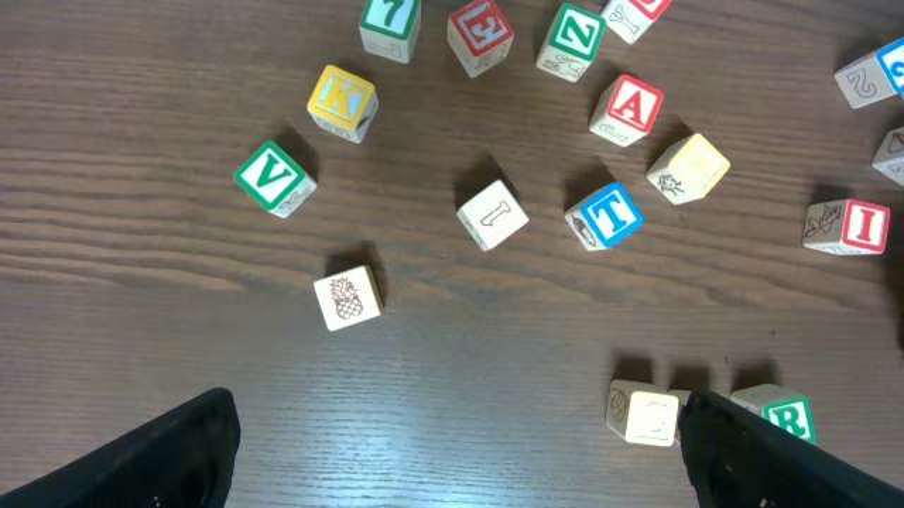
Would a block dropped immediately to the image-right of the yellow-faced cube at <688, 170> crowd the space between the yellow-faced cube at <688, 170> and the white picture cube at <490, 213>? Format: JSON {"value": "no"}
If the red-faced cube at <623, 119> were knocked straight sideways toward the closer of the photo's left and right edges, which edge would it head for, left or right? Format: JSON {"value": "right"}
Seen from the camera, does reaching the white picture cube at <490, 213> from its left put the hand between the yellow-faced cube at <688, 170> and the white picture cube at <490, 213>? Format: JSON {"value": "no"}
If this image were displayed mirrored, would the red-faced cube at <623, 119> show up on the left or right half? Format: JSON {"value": "left"}
